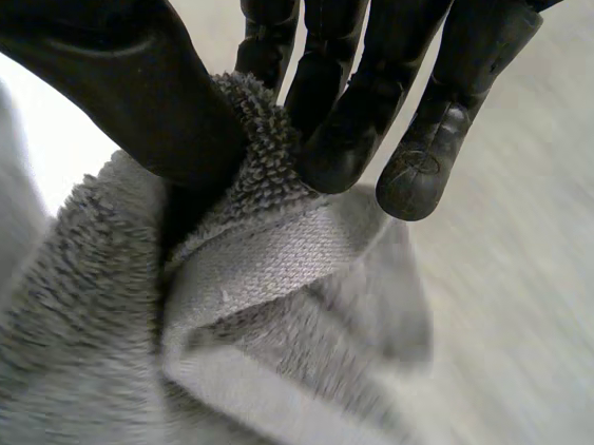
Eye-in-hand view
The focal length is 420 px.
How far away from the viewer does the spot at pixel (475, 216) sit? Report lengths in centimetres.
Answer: Around 56.2 centimetres.
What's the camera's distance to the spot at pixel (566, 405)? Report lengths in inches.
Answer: Around 19.9 inches.
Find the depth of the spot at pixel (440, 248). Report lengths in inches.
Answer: Around 22.7 inches.
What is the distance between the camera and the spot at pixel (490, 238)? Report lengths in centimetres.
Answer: Around 55.3 centimetres.
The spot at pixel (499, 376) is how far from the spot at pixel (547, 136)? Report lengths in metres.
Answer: Around 0.311 metres.
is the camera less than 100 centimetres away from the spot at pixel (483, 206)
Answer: Yes.
